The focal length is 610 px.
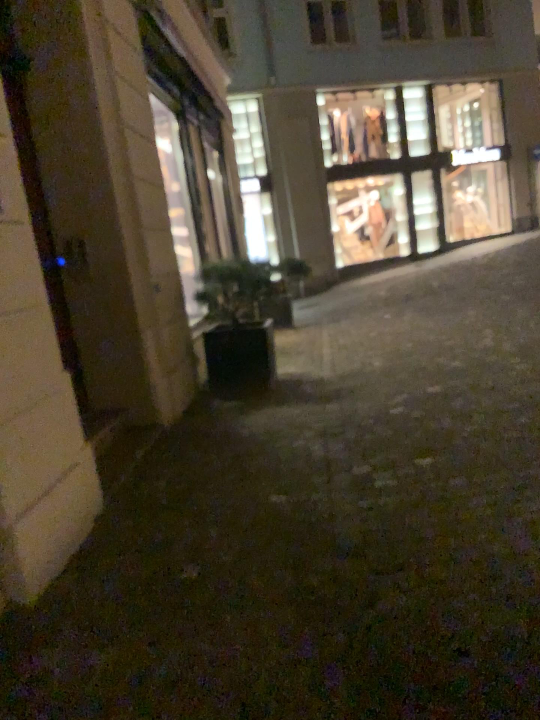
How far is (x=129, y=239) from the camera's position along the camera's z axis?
455cm

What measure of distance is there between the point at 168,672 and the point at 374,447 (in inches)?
77.6

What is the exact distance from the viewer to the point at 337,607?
2.13 m

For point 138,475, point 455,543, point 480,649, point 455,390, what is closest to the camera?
point 480,649

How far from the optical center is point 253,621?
6.89ft

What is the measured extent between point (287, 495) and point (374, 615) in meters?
1.08

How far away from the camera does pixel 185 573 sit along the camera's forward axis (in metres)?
2.44

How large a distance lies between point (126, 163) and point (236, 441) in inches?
88.9

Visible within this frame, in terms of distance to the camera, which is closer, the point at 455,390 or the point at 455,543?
the point at 455,543

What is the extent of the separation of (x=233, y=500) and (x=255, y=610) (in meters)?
0.95

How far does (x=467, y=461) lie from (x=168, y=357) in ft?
8.60

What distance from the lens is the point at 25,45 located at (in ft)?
13.6

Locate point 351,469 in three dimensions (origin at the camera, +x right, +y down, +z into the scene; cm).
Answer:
(45, 64, 330)

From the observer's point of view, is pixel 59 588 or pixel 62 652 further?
pixel 59 588

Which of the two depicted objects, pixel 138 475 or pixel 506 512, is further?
pixel 138 475

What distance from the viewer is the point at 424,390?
14.8 feet

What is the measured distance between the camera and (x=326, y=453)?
3.61m

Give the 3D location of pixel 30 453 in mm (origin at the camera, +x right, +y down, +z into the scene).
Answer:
(-982, 416, 2508)

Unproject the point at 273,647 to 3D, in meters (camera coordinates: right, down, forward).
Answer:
(0.01, 0.96, 1.97)

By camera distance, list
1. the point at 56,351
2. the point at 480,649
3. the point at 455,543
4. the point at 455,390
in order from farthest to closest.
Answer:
the point at 455,390, the point at 56,351, the point at 455,543, the point at 480,649

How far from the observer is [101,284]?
14.7ft

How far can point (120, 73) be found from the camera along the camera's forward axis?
177 inches

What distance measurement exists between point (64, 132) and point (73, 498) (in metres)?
2.75
